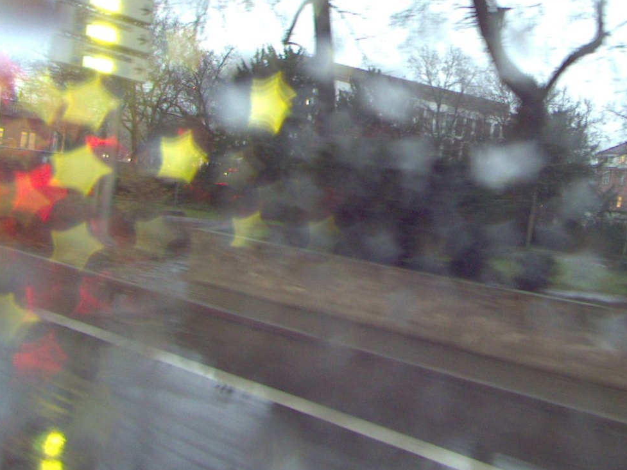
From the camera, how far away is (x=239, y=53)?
1318cm

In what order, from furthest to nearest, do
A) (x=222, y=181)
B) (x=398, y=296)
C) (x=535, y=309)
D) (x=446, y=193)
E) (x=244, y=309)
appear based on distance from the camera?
(x=222, y=181)
(x=446, y=193)
(x=244, y=309)
(x=398, y=296)
(x=535, y=309)

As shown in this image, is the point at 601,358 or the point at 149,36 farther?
the point at 149,36

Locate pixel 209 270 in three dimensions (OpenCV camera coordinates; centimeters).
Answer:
(-153, 51, 990)

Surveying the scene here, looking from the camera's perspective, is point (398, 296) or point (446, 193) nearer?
point (398, 296)

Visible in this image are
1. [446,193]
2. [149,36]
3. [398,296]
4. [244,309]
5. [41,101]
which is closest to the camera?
[398,296]

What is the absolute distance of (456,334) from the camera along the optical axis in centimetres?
717

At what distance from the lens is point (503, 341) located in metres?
6.82

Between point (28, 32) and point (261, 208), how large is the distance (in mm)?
26114

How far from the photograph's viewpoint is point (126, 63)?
1277 centimetres

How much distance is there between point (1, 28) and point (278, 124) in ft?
64.4

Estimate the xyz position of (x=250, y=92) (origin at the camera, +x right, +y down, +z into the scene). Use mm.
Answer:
(-3137, -7104, 33424)

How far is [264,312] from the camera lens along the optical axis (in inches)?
336

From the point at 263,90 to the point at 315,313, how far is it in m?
27.4

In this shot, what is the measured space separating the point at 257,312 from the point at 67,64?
246 inches

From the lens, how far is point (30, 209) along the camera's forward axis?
45.0ft

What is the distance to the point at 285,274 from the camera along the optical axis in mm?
8921

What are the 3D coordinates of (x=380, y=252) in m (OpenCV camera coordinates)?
(0.98, 0.25, 9.15)

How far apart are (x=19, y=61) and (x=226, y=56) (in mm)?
3606

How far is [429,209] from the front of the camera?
10.0 metres

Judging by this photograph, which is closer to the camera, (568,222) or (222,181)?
(222,181)

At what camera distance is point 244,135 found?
110 feet

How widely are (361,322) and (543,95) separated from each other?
7611mm
